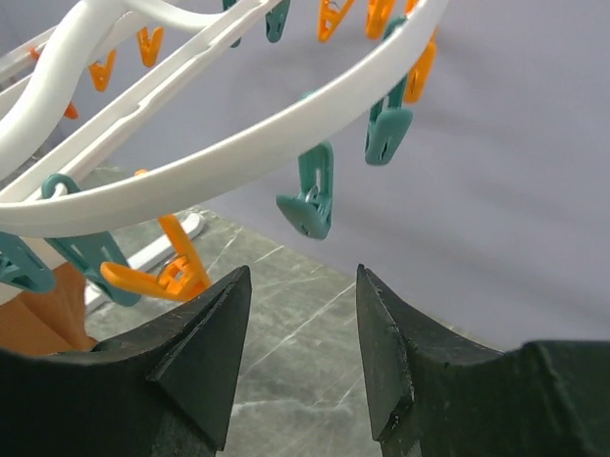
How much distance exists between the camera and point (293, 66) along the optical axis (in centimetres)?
48.2

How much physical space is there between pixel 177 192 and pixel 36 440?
0.096 m

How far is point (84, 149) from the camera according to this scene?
0.561 ft

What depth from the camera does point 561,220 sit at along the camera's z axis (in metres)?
0.409

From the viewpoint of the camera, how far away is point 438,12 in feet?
0.547

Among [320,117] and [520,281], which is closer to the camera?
[320,117]

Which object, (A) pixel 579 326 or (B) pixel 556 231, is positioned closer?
(B) pixel 556 231

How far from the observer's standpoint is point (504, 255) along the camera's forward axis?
0.475m

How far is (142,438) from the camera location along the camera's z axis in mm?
66

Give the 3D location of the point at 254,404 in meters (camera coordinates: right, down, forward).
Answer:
(-0.066, 0.229, 0.501)

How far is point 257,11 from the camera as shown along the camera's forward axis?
0.249m

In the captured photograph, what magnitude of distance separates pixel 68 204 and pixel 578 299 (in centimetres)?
52.7

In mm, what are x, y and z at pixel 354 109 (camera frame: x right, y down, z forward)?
(18, -44, 142)

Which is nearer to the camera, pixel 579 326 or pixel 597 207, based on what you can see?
pixel 597 207

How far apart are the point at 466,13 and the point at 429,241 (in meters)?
0.285

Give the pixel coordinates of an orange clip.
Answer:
(195,279)

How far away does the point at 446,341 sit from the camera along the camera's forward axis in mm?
78

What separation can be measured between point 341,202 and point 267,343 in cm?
23.5
